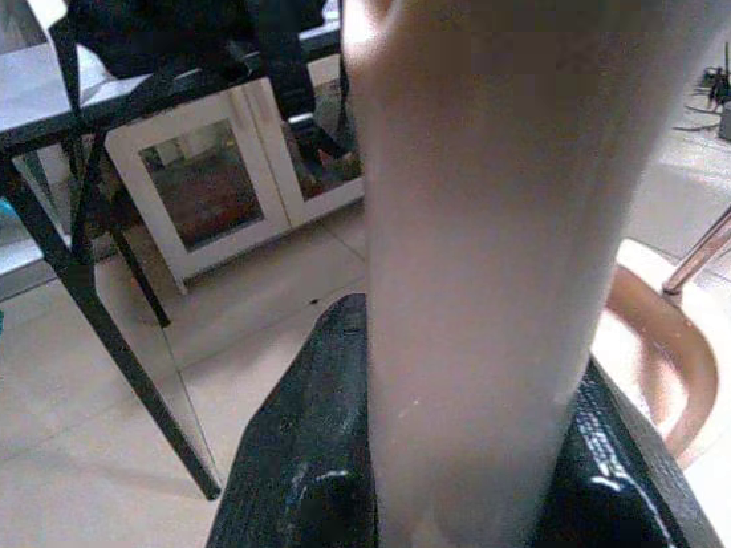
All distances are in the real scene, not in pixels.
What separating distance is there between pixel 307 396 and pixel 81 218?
825 millimetres

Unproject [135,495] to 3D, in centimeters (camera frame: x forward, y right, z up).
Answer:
(94.4, -39.2, -37.9)

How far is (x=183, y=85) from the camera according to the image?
61.0 cm

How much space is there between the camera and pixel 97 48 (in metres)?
0.603

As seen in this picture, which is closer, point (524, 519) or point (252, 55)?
point (524, 519)

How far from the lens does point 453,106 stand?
5.2 cm

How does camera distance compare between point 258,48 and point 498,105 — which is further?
point 258,48

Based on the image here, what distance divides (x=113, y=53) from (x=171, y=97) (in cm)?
7.4

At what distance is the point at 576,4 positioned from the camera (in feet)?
0.156

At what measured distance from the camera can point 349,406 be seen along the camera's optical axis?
0.203 ft

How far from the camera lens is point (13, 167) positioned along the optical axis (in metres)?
0.601

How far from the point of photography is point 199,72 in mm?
593

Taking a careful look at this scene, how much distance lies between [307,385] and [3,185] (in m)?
0.674

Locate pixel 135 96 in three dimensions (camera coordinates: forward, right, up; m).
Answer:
(0.591, -0.248, 0.192)

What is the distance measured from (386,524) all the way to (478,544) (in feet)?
0.035

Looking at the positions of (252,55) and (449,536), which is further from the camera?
(252,55)

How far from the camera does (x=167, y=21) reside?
0.549 meters

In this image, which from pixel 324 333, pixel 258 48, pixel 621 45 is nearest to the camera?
pixel 621 45

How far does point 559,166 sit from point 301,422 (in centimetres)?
3.9

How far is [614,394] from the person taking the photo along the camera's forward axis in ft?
0.204

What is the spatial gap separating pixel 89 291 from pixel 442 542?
0.750 meters

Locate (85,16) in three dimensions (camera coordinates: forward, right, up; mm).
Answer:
(582, -298, 274)

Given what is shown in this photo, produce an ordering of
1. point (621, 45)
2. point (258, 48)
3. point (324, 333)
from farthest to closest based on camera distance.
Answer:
point (258, 48)
point (324, 333)
point (621, 45)
